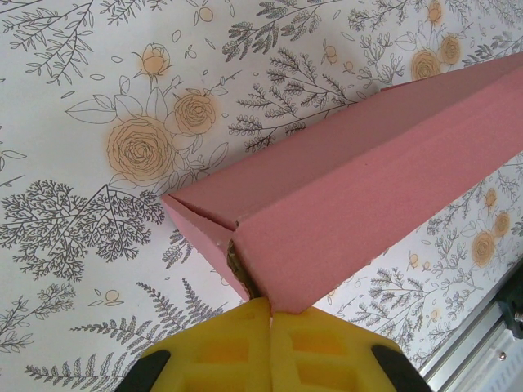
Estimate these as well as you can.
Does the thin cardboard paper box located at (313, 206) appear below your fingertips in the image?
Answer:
No.
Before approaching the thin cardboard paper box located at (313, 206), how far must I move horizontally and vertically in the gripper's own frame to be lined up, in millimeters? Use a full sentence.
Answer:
The alignment correction needed for the thin cardboard paper box located at (313, 206) in the tool frame is 12 mm right and 29 mm up.
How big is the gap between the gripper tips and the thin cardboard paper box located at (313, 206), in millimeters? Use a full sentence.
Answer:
Distance from the claw tips to the thin cardboard paper box located at (313, 206) is estimated at 34 mm.
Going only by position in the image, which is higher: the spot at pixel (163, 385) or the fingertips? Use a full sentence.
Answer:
The fingertips are higher in the image.
